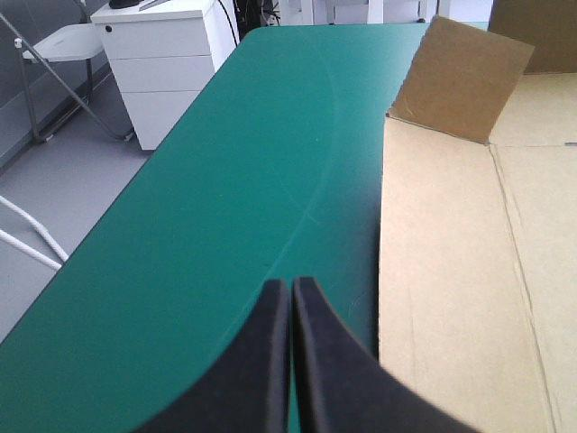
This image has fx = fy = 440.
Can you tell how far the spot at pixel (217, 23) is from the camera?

The spot at pixel (217, 23) sits about 1694 mm away.

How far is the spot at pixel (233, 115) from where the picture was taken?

It's roughly 553 mm from the lens.

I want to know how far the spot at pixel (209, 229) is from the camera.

That's 401 mm.

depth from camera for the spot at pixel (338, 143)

Estimated at 481 mm.

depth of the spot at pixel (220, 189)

Roughly 443 mm.

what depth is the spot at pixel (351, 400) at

Looks like 65 mm.

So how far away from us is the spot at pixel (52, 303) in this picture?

About 356 mm from the camera.

